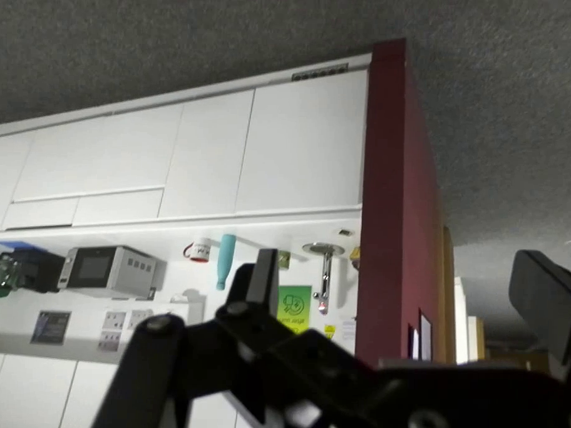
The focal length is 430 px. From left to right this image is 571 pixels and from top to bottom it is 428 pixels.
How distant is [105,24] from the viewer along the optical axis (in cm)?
216.0

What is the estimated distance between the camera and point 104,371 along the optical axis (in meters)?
2.34

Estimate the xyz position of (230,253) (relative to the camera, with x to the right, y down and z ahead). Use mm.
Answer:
(-281, 201, 2224)

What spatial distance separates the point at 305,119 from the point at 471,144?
51.37 inches

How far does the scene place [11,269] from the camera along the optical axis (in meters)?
2.90

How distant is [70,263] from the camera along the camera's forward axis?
262.2cm

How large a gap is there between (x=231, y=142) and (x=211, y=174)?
0.639ft

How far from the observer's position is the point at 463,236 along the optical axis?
4334 mm

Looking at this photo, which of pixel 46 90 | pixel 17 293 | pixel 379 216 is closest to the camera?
pixel 379 216

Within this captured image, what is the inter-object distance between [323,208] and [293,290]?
0.70m

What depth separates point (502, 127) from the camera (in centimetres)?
252.3

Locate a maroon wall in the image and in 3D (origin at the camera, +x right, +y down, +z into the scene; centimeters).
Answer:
[383,195], at (39.6, -7.5, 170.5)

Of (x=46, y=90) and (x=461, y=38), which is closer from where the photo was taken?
(x=461, y=38)

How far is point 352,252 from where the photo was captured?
2.15 meters

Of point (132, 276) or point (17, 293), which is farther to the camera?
point (17, 293)

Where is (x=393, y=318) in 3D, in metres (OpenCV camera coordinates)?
(0.385, 0.370, 1.502)

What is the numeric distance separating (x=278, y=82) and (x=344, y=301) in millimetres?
1210

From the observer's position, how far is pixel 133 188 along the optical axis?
2.38 meters
